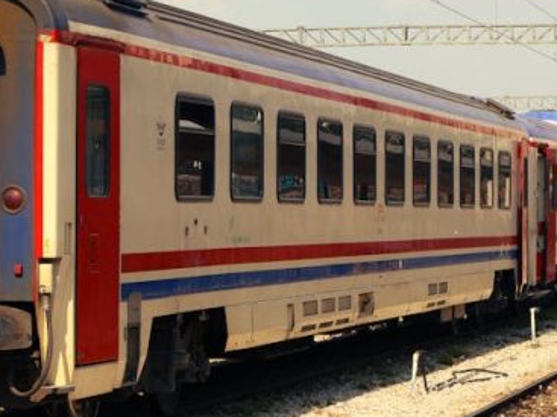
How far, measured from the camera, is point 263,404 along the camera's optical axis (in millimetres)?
15117

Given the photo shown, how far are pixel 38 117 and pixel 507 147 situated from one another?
14.2m

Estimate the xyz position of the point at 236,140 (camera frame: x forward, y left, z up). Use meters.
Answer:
(13.38, 0.39, 0.62)

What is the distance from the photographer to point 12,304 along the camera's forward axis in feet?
34.5

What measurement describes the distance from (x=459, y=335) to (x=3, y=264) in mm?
14158

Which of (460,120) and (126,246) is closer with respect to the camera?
(126,246)

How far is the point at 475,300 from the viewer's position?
2245cm

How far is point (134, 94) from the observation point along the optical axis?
11518mm

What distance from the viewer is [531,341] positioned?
75.3ft

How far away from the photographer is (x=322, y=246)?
1558cm

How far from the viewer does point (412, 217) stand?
1856cm

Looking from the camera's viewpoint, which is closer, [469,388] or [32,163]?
[32,163]

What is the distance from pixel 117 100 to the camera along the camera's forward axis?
1123 centimetres

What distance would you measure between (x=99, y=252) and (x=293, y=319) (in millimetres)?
4334

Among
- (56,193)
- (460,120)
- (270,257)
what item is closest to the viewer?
(56,193)

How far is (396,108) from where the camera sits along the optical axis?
17.9 m

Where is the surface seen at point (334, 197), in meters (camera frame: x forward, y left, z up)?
(15.92, -0.61, 0.12)

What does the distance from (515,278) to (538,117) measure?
675 cm

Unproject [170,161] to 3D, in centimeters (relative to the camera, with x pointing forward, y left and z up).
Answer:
(1218, 90, 39)

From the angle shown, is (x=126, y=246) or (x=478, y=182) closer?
(x=126, y=246)

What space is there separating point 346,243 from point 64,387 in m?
6.34

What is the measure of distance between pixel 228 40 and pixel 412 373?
5.66 meters

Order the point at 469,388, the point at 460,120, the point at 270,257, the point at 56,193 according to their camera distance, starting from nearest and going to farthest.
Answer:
the point at 56,193 < the point at 270,257 < the point at 469,388 < the point at 460,120
